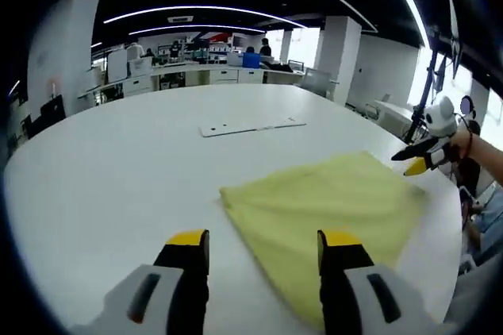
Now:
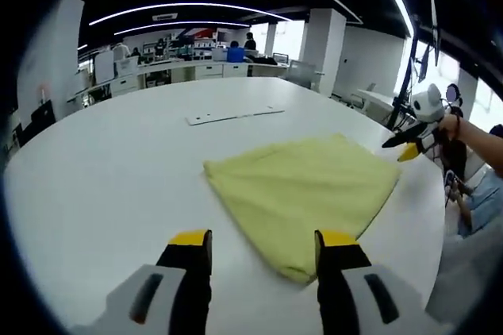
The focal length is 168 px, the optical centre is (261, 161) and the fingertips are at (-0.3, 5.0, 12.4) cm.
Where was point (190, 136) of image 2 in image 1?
[203, 149]
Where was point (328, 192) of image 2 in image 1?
[352, 222]
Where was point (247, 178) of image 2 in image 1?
[272, 209]
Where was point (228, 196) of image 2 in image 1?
[250, 232]
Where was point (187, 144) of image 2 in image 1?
[200, 160]
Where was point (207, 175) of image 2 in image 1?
[225, 205]
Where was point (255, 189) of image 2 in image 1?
[280, 224]
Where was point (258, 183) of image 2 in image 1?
[283, 217]
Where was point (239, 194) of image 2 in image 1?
[263, 231]
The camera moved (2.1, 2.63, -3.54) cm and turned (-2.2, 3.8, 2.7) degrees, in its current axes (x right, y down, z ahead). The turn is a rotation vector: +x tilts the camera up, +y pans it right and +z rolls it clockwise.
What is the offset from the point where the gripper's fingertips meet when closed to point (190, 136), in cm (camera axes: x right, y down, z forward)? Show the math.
Match in image 1: (203, 149)
Lens distortion: too large to triangulate
Estimated depth ≈ 32.5 cm
Right of the camera ≈ -14.9 cm
Down from the camera ≈ -5.3 cm
Offset = (right, down, depth) - fingertips = (-14.9, -5.3, 32.5) - (-0.3, 5.0, 12.4) = (-14.6, -10.3, 20.1) cm
Between the fingers? no
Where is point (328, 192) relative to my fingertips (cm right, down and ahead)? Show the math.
Match in image 1: (352, 222)
Lens distortion: too large to triangulate
Estimated depth ≈ 23.3 cm
Right of the camera ≈ 9.9 cm
Down from the camera ≈ 4.6 cm
Offset = (right, down, depth) - fingertips = (9.9, 4.6, 23.3) - (-0.3, 5.0, 12.4) = (10.2, -0.4, 10.9) cm
Between the fingers? no
